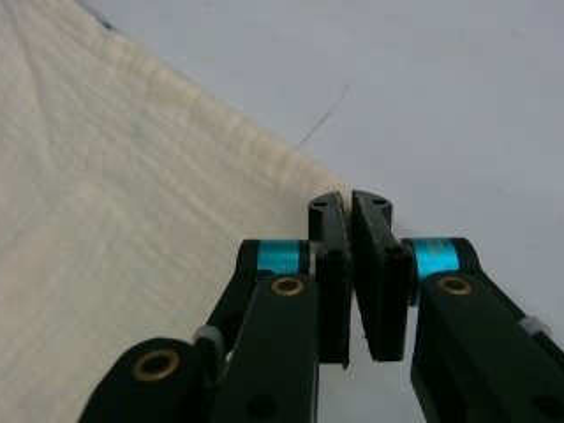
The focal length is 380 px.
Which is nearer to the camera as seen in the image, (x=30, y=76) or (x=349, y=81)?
(x=349, y=81)

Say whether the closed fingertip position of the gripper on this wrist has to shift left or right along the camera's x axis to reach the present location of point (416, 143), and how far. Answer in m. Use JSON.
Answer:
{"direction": "right", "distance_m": 0.044}

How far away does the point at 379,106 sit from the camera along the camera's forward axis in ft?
0.597

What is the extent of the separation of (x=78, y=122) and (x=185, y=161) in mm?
81

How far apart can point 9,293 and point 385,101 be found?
19.7 cm

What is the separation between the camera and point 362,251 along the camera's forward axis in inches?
3.66

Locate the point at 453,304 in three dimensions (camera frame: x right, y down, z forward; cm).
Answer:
(2.9, 1.6, 6.3)

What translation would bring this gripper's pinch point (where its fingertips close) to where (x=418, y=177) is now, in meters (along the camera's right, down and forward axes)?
(0.042, -0.021, 0.049)

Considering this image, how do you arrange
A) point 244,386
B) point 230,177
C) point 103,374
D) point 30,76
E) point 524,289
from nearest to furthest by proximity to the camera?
point 244,386, point 524,289, point 103,374, point 230,177, point 30,76

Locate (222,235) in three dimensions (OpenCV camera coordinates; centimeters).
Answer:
(-2.6, 1.0, 17.0)

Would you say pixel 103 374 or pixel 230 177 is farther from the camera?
pixel 230 177

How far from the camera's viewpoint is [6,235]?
0.657 feet

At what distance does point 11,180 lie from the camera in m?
0.218

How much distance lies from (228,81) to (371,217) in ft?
0.493

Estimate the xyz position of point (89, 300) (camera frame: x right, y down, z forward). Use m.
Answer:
(-0.083, 0.039, 0.171)

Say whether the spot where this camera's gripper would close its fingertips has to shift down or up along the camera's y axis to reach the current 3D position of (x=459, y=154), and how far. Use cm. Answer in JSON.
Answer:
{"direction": "up", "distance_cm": 3.1}

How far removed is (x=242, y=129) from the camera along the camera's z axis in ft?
0.627

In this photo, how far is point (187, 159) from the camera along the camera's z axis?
7.68 inches

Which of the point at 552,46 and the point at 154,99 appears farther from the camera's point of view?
the point at 154,99

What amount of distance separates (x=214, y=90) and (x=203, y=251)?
0.095 metres

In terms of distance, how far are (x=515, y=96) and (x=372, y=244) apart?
134 millimetres

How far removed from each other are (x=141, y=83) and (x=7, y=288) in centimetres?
12.8

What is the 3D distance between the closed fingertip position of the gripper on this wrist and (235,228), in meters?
0.069

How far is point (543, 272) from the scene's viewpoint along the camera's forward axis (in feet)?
0.431

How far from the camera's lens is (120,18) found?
0.879 feet

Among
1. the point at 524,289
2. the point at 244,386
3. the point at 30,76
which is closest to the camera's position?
the point at 244,386

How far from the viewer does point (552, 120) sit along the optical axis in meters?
0.157
